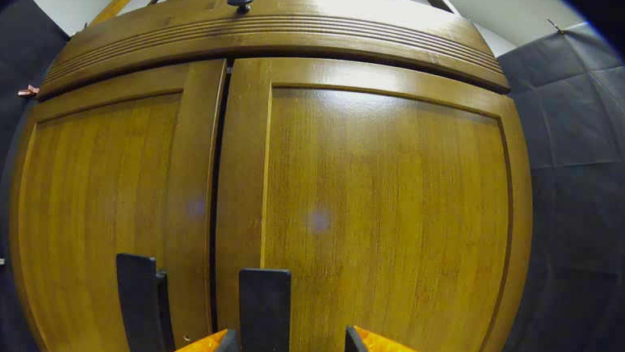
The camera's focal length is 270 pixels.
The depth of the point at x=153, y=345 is 4.3 in.
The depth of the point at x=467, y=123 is 7.7 in.
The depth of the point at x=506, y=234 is 7.0 in.
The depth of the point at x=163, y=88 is 7.3 in.
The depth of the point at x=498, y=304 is 6.5 in.
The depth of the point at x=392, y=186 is 7.0 in.
